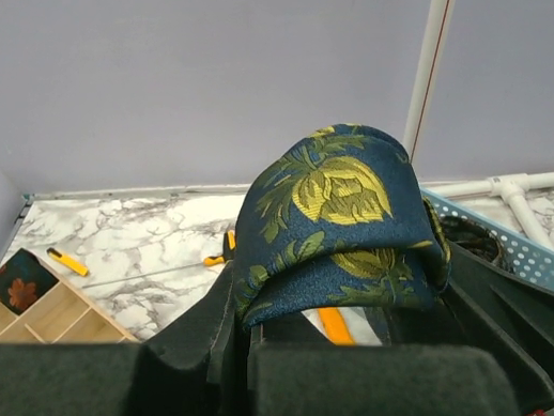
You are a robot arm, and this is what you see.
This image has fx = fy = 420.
### How far away from the viewer does pixel (92, 94) sit? Reply in plain English.
Measured from the camera, pixel (92, 94) is 0.666 metres away.

### What's the distance from my viewpoint to pixel (533, 32)? Reply in plain English.
Pixel (533, 32) appears at a camera distance of 0.559 metres.

### Could you tell me how far apart pixel (131, 18) and pixel (55, 36) really are? Reply in plain English.
The actual distance between pixel (131, 18) and pixel (55, 36) is close to 0.120 metres.

### What's the depth of pixel (131, 18) in this frame? Reply in plain English.
Pixel (131, 18) is at a depth of 0.573 metres.

### Range to pixel (331, 26)? Reply in plain English.
The depth at pixel (331, 26) is 0.576 metres.

